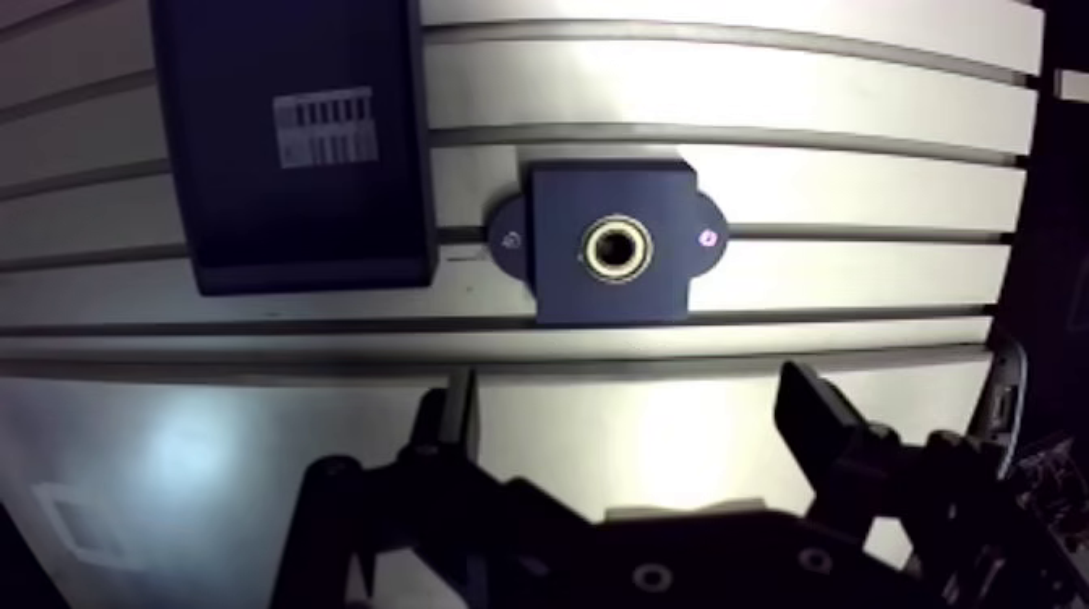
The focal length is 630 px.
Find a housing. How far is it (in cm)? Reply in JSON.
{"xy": [652, 196], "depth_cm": 27.2}
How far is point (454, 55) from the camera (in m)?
0.268
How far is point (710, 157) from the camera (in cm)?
28.8
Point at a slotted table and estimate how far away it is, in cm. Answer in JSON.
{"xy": [841, 177], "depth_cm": 28.9}
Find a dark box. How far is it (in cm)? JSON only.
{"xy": [292, 211], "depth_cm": 29.5}
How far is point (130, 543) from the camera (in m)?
0.414
